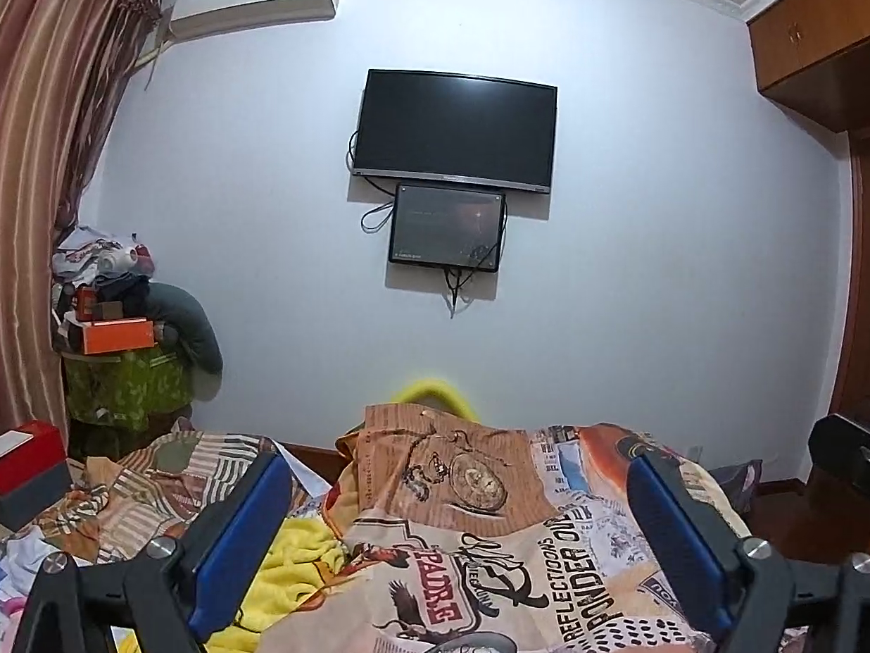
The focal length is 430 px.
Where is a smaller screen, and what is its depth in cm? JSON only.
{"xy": [447, 229], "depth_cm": 150.6}
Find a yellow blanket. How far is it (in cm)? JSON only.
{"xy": [290, 561], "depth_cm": 52.5}
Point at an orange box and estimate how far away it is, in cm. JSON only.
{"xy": [117, 335], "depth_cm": 112.7}
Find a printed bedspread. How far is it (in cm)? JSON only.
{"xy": [571, 582], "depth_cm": 47.9}
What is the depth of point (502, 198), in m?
1.50
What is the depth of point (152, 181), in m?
1.49
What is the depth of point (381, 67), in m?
1.47
